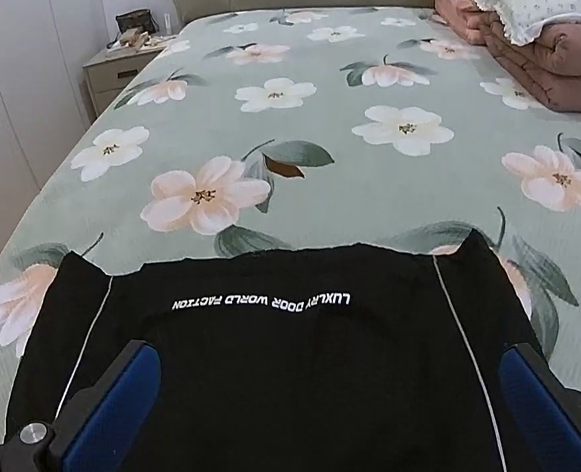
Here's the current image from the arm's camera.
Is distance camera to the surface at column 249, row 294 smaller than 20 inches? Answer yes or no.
yes

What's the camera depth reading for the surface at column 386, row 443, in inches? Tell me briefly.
About 12.1 inches.

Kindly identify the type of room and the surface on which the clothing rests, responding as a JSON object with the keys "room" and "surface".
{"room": "bedroom", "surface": "bed with a floral sheet"}

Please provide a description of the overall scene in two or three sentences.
A black garment with white lettering and light piping lies on a bed covered with a pale green floral sheet. Folded pinkish-brown bedding rests at the upper right, and a small bedside cabinet with a few items on top stands at the upper left. The blue pads of a gripper are visible at the lower left and right edges.

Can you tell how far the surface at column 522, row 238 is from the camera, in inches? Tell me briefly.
Close to 20.9 inches.

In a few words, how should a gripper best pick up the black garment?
Pinch an edge and lift gently.

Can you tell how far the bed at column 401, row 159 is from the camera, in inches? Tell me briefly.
27.4 inches or so.

